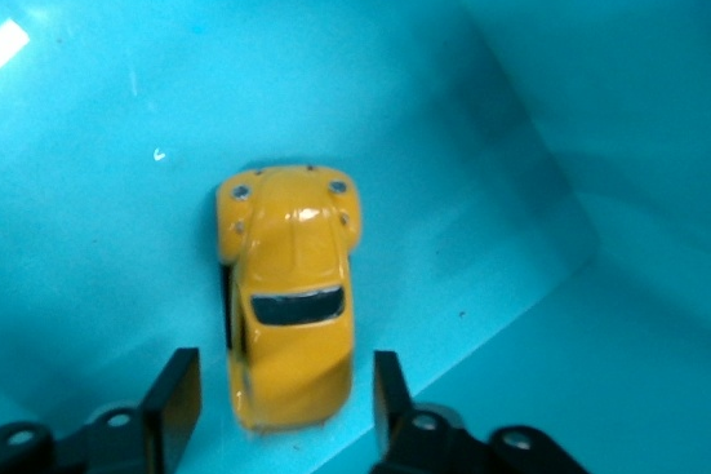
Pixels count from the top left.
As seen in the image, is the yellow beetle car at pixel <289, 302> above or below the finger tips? above
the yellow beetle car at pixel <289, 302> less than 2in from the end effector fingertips yes
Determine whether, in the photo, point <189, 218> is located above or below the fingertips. above
